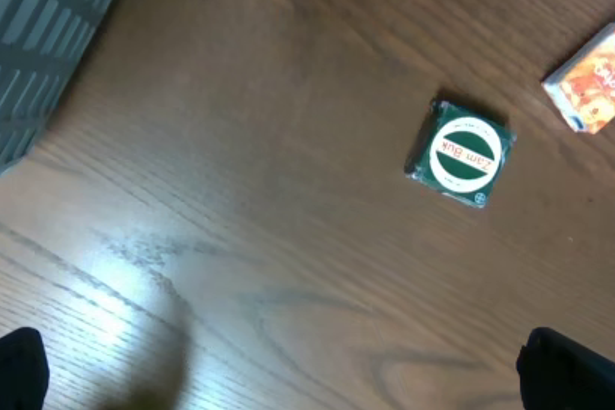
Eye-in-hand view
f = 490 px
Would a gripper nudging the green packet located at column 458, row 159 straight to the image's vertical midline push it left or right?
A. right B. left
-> B. left
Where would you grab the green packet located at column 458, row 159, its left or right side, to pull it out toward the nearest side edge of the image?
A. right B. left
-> A. right
